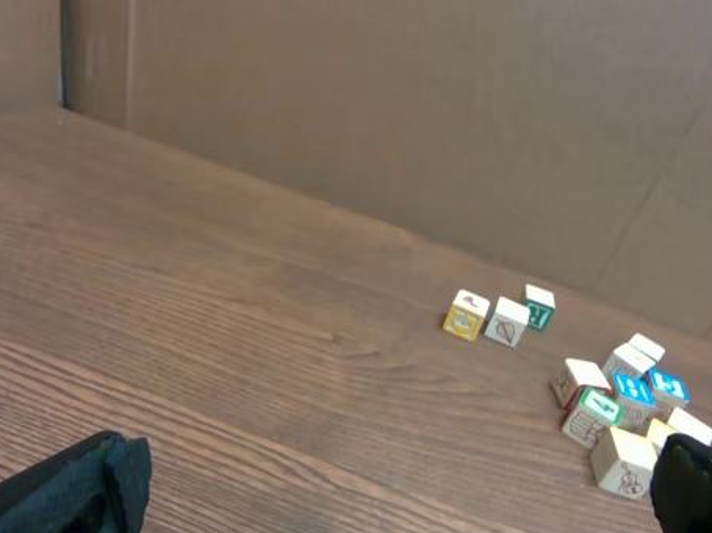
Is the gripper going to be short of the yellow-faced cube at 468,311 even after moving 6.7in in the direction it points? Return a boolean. True
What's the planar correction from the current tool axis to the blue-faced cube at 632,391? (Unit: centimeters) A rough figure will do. 20cm to the right; 18cm down.
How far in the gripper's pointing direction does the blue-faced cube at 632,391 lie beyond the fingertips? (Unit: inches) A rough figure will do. 10in.
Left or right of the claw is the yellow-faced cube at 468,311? Right.
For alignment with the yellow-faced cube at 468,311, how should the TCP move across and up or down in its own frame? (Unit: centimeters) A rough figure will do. 8cm to the right; 15cm down.
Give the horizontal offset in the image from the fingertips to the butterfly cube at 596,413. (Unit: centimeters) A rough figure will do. 16cm to the right.
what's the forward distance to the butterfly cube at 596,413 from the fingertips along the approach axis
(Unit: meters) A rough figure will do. 0.22m.
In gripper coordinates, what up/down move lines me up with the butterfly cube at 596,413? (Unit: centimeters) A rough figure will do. 18cm down.
